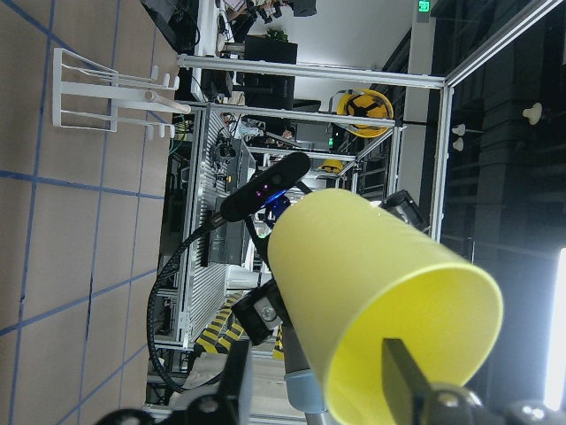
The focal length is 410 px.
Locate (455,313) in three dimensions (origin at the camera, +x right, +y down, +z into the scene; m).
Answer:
(0.072, 0.043, 0.175)

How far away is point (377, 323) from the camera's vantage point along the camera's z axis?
20.5cm

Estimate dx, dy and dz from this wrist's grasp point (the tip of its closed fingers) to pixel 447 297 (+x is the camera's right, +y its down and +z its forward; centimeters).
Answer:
(5.7, -2.2, 1.5)

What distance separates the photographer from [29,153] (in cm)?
64.7

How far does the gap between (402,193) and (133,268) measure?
1020 mm

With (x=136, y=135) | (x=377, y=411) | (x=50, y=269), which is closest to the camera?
(x=377, y=411)

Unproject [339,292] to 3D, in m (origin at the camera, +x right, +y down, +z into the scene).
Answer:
(0.018, 0.026, 0.134)

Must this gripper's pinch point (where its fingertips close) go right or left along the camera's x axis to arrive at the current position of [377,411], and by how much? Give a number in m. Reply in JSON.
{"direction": "right", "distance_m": 0.024}

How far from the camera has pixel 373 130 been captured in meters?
1.91

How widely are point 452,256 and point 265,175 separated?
22.4cm

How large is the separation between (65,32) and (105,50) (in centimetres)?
15.3

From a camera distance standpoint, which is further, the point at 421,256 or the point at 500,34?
the point at 500,34

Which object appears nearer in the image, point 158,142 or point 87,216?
point 87,216

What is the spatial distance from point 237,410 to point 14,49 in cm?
67.4

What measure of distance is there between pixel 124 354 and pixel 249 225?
95.7 centimetres

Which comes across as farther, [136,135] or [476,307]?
[136,135]

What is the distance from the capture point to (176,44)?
1.30 m

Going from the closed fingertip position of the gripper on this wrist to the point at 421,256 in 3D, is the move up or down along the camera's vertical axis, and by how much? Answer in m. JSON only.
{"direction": "up", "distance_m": 0.044}

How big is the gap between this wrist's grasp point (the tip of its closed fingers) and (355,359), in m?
0.04

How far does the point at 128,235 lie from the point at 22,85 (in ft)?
1.77

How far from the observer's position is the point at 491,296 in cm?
15.5

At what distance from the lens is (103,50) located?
33.65 inches

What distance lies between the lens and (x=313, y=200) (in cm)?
19.5

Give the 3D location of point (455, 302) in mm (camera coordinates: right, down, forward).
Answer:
(72, 37, 173)

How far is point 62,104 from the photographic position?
723 mm

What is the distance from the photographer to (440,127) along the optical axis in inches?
49.09

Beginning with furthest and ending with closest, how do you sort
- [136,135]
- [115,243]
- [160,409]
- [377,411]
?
[160,409] > [136,135] > [115,243] > [377,411]
